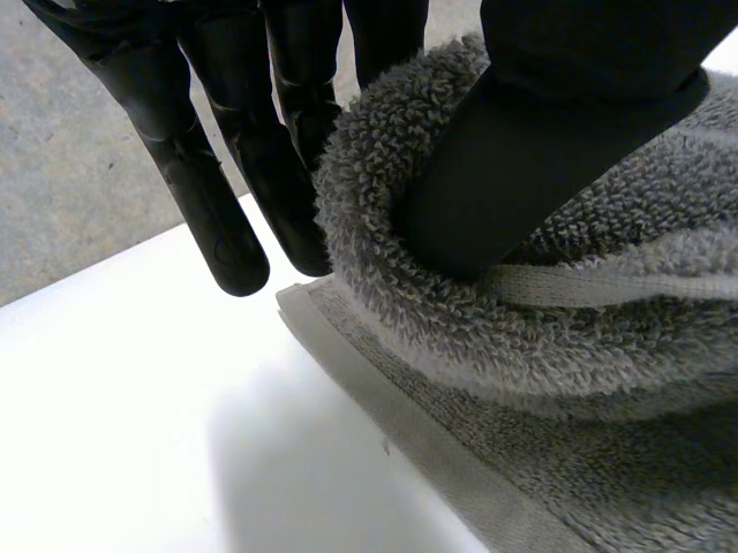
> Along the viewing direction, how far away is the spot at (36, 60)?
48.7 centimetres.
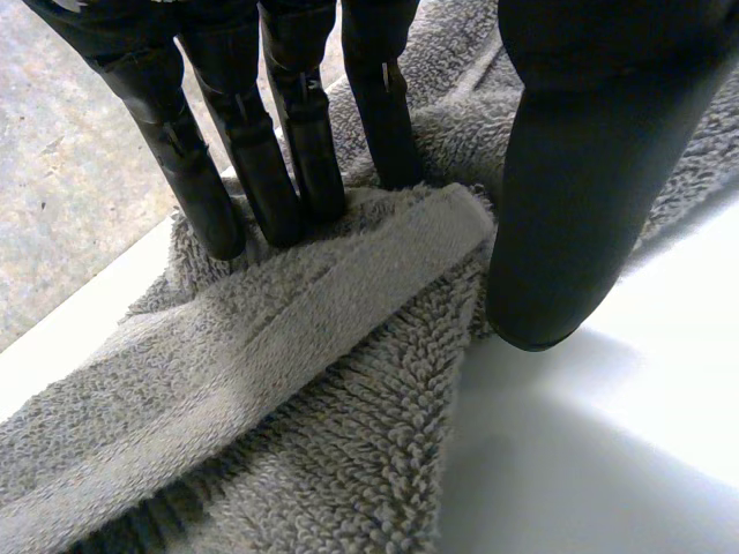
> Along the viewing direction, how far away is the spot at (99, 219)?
56.8 centimetres.
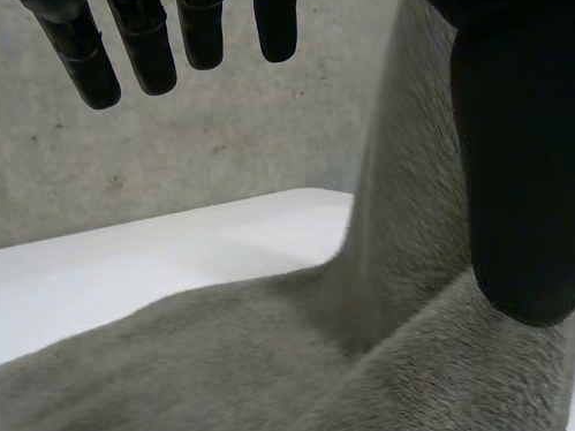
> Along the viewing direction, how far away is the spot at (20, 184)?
65.2 centimetres.
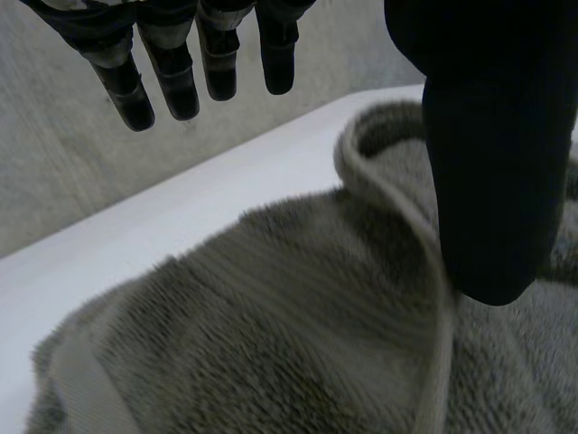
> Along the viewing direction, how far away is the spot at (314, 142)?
56.8 centimetres.
